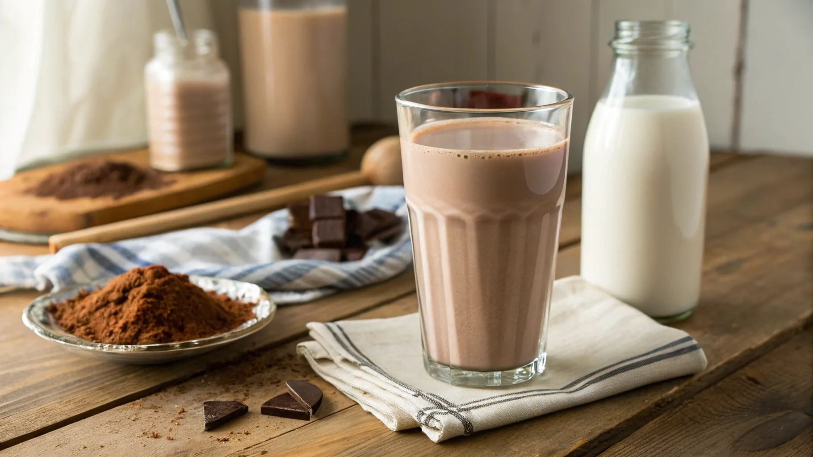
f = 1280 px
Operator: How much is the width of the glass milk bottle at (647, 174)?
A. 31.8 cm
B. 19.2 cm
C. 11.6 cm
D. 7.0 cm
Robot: D.
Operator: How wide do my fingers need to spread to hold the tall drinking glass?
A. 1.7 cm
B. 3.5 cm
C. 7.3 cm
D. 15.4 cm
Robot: C.
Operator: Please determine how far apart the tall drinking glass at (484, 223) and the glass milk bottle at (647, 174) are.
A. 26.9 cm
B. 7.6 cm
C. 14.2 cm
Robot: C.
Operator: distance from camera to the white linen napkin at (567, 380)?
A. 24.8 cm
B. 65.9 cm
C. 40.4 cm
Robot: B.
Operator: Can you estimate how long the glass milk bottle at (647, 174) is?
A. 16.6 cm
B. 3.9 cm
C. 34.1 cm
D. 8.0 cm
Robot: A.
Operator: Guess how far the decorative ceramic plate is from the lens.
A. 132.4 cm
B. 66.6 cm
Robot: B.
